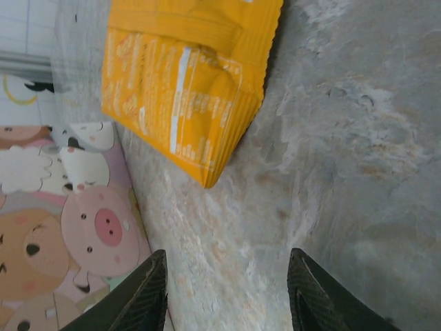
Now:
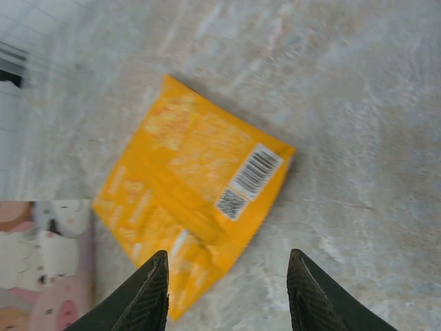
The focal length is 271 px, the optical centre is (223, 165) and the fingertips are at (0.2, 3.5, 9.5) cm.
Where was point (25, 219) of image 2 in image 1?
[40, 137]
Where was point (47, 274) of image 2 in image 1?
[74, 182]
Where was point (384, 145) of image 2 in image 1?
out of view
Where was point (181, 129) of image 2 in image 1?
out of view
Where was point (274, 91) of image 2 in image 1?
out of view
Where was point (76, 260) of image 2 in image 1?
[107, 172]
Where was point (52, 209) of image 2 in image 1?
[71, 130]
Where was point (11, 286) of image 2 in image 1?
[34, 190]
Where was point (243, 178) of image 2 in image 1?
out of view
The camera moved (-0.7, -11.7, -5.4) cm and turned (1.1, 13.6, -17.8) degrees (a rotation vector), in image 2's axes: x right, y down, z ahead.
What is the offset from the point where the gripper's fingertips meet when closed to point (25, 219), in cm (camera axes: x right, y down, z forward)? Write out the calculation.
In image 1: (40, 137)
Lens distortion: small
Corrected for the turn = (40, 137) rotated by (-1.1, -13.6, 17.8) degrees = (-49, 59)
Shift in y = 59 − 219 = -160 px
Pixels from centre = 59 − 165 = -106 px
Depth = (focal length × move down − pixels from centre × move ahead) ÷ shift = (271 × (-11.7) − (-106) × (-5.4)) ÷ (-160) = (-3170.7 − 572.4) ÷ (-160) = -3743.1 ÷ (-160) = 23.4 cm
Right of the camera ≈ -17.4 cm
Down from the camera ≈ 4.7 cm
From the fingertips = (right, down, depth) − fingertips = (-17.4, 4.7, 23.4) − (0.2, 3.5, 9.5) = (-17.6, 1.2, 13.9) cm
Between the fingers? no
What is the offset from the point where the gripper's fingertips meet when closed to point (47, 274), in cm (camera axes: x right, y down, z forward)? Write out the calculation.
In image 1: (74, 182)
Lens distortion: small
Corrected for the turn = (74, 182) rotated by (-1.1, -13.6, 17.8) degrees = (-22, 125)
Shift in y = 125 − 274 = -149 px
Pixels from centre = 125 − 165 = -40 px
Depth = (focal length × move down − pixels from centre × move ahead) ÷ shift = (271 × (-11.7) − (-40) × (-5.4)) ÷ (-149) = (-3170.7 − 216) ÷ (-149) = -3386.7 ÷ (-149) = 22.7 cm
Right of the camera ≈ -14.9 cm
Down from the camera ≈ 9.3 cm
From the fingertips = (right, down, depth) − fingertips = (-14.9, 9.3, 22.7) − (0.2, 3.5, 9.5) = (-15.1, 5.8, 13.2) cm
Between the fingers? no
